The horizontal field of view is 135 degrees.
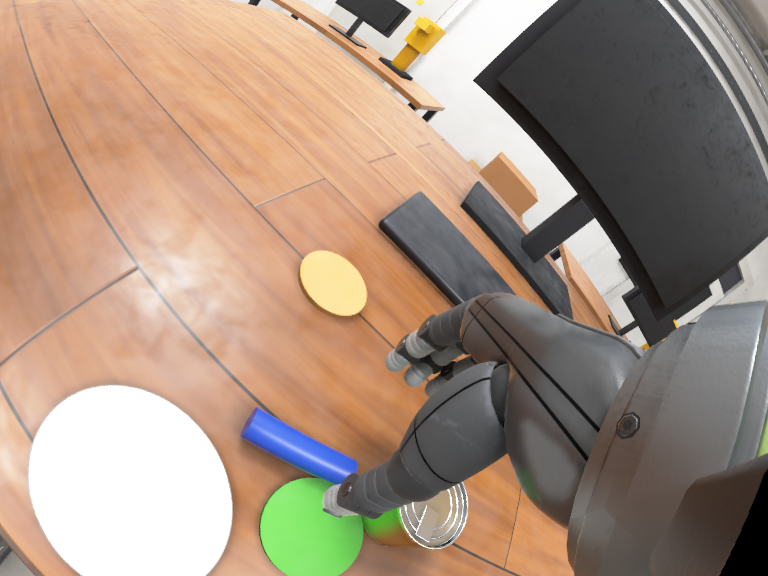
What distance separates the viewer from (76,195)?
18.0cm

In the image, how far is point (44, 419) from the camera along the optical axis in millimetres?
100

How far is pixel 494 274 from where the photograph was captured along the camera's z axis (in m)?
0.558

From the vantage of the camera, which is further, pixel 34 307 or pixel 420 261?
pixel 420 261

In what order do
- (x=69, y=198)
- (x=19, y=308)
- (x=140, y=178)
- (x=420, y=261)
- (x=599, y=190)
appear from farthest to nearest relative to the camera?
(x=599, y=190), (x=420, y=261), (x=140, y=178), (x=69, y=198), (x=19, y=308)

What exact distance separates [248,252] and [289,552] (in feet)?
0.800

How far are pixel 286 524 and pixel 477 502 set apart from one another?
20.3 centimetres

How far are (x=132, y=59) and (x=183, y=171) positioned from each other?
0.282 meters

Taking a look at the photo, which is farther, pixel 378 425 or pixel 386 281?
pixel 386 281

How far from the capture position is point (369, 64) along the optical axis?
1776mm

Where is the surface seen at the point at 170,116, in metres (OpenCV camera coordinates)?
(-0.257, -0.206, 0.295)

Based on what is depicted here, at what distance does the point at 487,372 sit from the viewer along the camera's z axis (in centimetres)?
7.5

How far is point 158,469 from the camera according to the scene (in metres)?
0.138

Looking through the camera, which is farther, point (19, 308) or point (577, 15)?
point (577, 15)

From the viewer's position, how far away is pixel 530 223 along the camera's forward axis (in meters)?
2.972

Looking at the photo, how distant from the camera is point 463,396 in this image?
0.240 ft

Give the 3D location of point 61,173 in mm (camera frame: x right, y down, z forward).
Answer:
(-286, -102, 174)

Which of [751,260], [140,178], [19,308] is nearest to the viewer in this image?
[19,308]

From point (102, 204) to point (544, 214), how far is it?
3291 millimetres

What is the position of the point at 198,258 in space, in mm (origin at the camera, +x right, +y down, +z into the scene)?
(-153, -24, 239)

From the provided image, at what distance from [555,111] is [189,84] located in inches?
27.62

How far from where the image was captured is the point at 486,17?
2.137 metres
